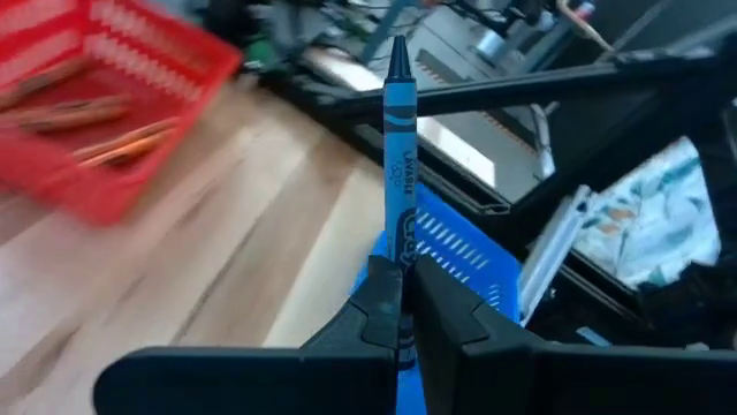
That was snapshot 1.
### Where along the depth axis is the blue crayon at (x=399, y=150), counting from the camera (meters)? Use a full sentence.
Along the camera's viewing axis, the blue crayon at (x=399, y=150) is 0.092 metres out.

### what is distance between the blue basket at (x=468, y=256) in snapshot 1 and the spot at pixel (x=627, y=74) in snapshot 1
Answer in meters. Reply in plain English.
Straight-line distance, the blue basket at (x=468, y=256) in snapshot 1 to the spot at pixel (x=627, y=74) in snapshot 1: 0.185 metres.

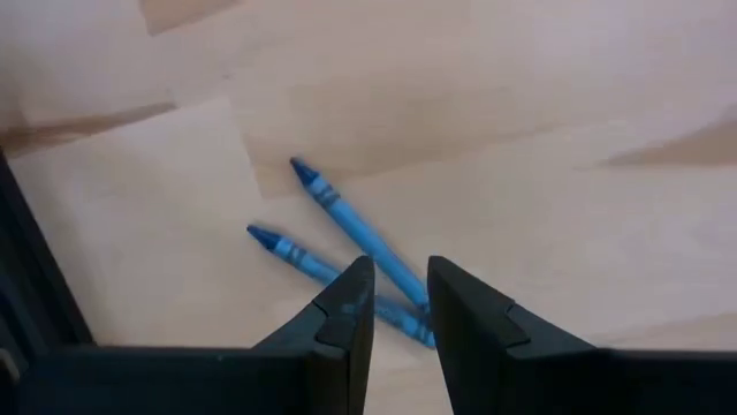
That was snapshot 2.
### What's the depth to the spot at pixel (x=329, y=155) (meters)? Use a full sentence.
Looking through the camera, the spot at pixel (x=329, y=155) is about 0.154 metres away.

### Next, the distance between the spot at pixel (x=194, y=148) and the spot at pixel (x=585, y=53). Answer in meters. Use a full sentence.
The direct distance between the spot at pixel (x=194, y=148) and the spot at pixel (x=585, y=53) works out to 0.159 metres.

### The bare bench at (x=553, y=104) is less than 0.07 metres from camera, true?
no

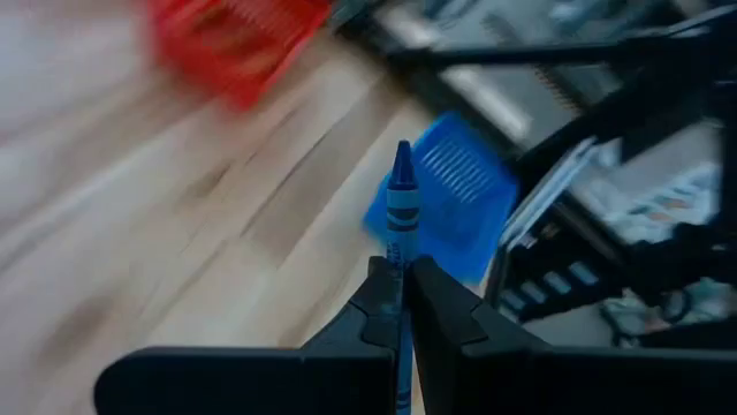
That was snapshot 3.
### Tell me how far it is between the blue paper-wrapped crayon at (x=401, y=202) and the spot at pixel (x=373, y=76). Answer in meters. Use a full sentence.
In the real scene, the blue paper-wrapped crayon at (x=401, y=202) and the spot at pixel (x=373, y=76) are separated by 0.404 metres, point to point.

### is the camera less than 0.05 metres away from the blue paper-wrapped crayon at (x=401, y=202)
no

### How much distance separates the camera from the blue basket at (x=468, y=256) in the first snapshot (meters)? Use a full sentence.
The distance from the camera to the blue basket at (x=468, y=256) in the first snapshot is 0.305 metres.

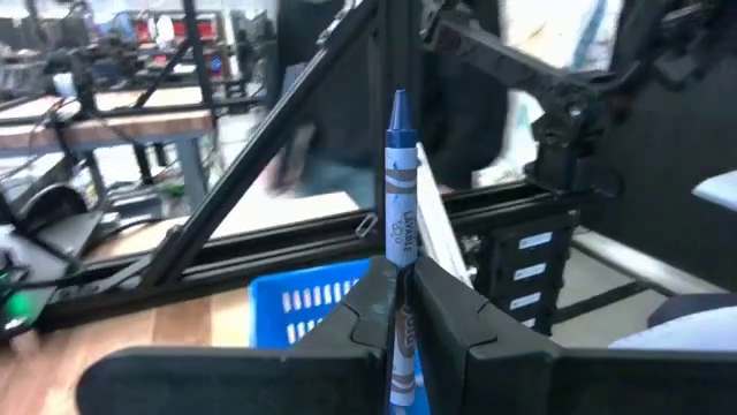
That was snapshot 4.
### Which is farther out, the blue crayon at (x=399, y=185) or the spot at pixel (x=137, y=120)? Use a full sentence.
Of the blue crayon at (x=399, y=185) and the spot at pixel (x=137, y=120), the one with the larger depth is the spot at pixel (x=137, y=120).

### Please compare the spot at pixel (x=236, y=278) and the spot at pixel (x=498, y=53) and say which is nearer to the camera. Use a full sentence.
Comparing how far the spot at pixel (x=236, y=278) and the spot at pixel (x=498, y=53) are from the camera, the nearer is the spot at pixel (x=236, y=278).

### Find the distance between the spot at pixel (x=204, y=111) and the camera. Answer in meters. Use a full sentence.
The z-distance from the camera to the spot at pixel (x=204, y=111) is 1.266 metres.

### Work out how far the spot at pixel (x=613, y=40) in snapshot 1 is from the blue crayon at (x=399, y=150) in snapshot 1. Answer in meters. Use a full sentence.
Between the spot at pixel (x=613, y=40) in snapshot 1 and the blue crayon at (x=399, y=150) in snapshot 1, the distance is 3.945 metres.

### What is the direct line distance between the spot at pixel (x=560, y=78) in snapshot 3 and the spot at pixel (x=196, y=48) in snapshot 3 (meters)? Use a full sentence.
In the real scene, the spot at pixel (x=560, y=78) in snapshot 3 and the spot at pixel (x=196, y=48) in snapshot 3 are separated by 3.468 metres, point to point.

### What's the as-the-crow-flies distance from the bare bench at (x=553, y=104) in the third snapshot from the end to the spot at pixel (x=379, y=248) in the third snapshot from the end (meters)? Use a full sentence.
Going straight from the bare bench at (x=553, y=104) in the third snapshot from the end to the spot at pixel (x=379, y=248) in the third snapshot from the end covers 0.089 metres.

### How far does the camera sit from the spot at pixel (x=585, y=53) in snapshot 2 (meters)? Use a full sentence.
The distance between the camera and the spot at pixel (x=585, y=53) in snapshot 2 comes out to 0.137 metres.

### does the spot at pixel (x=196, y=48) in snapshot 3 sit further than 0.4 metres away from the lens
no

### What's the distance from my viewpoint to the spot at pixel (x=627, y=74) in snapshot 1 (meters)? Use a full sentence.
The estimated depth of the spot at pixel (x=627, y=74) in snapshot 1 from the camera is 0.283 metres.

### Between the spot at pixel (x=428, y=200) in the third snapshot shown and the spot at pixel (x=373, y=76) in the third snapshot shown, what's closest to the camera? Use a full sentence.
In the depth comparison of the spot at pixel (x=428, y=200) in the third snapshot shown and the spot at pixel (x=373, y=76) in the third snapshot shown, the closer one is the spot at pixel (x=428, y=200) in the third snapshot shown.

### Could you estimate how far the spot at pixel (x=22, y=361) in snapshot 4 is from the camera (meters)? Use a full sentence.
The distance between the camera and the spot at pixel (x=22, y=361) in snapshot 4 comes out to 0.263 metres.

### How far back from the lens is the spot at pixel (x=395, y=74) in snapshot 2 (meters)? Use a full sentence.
Along the camera's viewing axis, the spot at pixel (x=395, y=74) in snapshot 2 is 0.144 metres out.

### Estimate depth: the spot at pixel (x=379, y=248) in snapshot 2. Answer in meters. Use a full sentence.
The distance between the camera and the spot at pixel (x=379, y=248) in snapshot 2 comes out to 0.160 metres.

